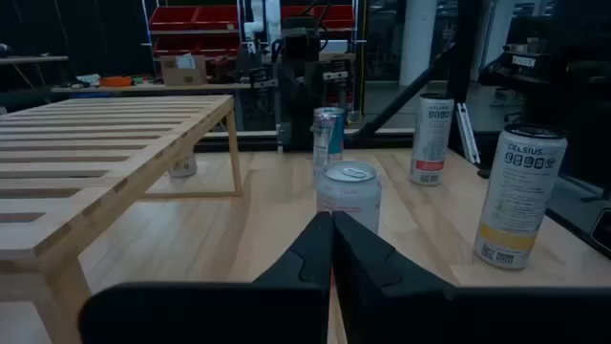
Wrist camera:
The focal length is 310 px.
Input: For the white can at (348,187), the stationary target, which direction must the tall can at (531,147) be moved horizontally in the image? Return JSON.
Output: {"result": "left"}
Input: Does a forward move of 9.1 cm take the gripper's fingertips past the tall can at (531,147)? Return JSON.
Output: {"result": false}
